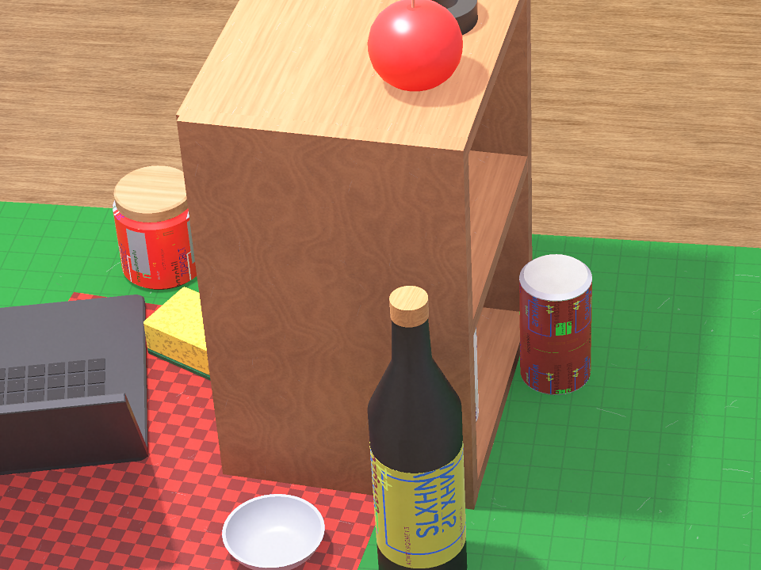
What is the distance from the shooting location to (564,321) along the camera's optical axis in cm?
196.9

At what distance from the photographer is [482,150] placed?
1989mm

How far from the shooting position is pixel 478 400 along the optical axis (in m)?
2.004

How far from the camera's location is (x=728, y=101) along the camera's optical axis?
402.9 cm

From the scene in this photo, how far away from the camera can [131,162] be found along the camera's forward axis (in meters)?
3.970

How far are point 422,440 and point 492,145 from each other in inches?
14.50

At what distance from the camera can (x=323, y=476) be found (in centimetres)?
194.0

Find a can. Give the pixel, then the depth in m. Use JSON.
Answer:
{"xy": [555, 324], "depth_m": 1.971}

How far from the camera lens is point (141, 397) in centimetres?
203.7

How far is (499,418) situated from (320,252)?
0.316 metres

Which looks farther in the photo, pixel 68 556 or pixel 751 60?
pixel 751 60

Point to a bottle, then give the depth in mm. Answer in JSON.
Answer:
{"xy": [416, 450], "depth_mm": 1728}

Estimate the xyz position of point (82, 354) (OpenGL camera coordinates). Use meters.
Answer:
(-0.286, -0.067, -2.090)

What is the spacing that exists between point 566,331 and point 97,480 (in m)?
0.446

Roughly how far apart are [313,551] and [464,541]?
130mm

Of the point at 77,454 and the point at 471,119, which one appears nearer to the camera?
the point at 471,119

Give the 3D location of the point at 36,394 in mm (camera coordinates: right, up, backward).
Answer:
(-324, -103, -2047)

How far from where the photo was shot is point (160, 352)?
6.859ft

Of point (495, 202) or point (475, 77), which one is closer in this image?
point (475, 77)
